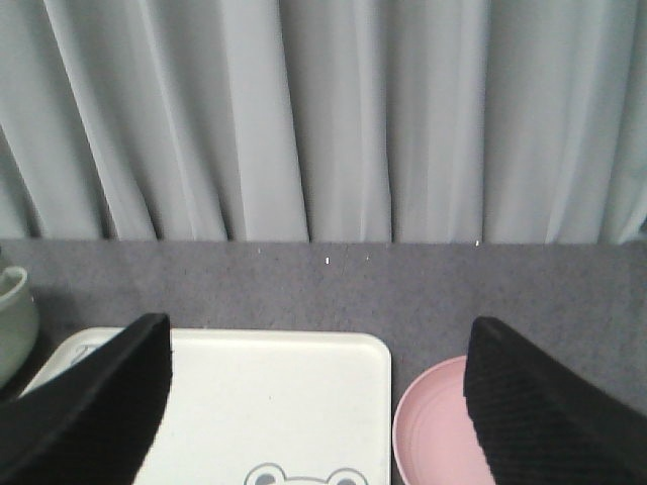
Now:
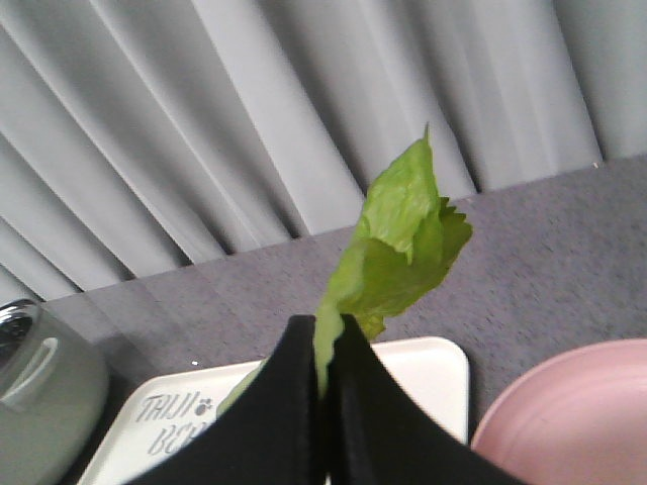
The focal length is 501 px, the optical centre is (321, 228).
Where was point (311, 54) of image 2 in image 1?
[310, 99]
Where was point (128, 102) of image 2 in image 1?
[125, 78]
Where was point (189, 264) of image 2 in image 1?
[113, 238]
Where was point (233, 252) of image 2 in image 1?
[163, 238]
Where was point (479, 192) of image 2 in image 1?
[393, 242]
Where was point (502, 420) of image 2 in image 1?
[417, 392]
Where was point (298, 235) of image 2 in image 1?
[234, 239]
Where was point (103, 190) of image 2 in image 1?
[56, 145]
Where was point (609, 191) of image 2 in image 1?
[485, 263]
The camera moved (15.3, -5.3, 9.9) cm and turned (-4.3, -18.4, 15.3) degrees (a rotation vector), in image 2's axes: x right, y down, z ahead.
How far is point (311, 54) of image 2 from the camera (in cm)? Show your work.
Same point in image 1: (310, 99)
Lens distortion: small
Corrected for the turn = (310, 99) rotated by (4.3, 18.4, -15.3) degrees = (433, 39)
Parallax in x = 433 - 311 = 122 px
Pixels from centre = 433 - 321 = 112 px
Depth = (focal length * move right - pixels from centre * move ahead) / parallax = (501 * 15.3 - 112 * 9.9) / 122 = (7665.3 - 1108.8) / 122 = 6556.5 / 122 = 53.7 cm
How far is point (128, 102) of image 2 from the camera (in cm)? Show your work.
Same point in image 1: (125, 78)
Lens distortion: small
Corrected for the turn = (125, 78) rotated by (4.3, 18.4, -15.3) degrees = (256, 84)
Parallax in x = 256 - 128 = 128 px
Pixels from centre = 256 - 321 = -65 px
Depth = (focal length * move right - pixels from centre * move ahead) / parallax = (501 * 15.3 - (-65) * 9.9) / 128 = (7665.3 - (-643.5)) / 128 = 8308.8 / 128 = 64.9 cm
